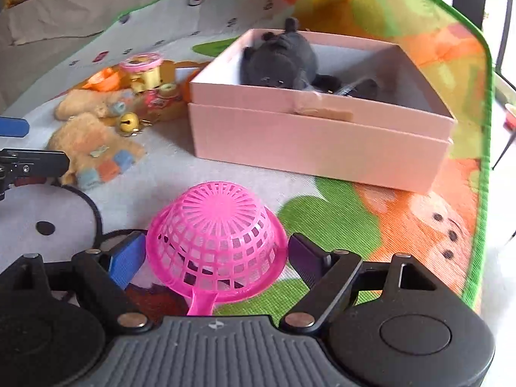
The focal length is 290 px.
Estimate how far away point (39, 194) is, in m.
0.21
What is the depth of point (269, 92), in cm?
17.9
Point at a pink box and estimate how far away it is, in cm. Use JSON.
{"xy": [319, 141], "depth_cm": 18.6}
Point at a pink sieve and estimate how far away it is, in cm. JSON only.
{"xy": [218, 240], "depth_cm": 11.2}
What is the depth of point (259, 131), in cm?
19.8
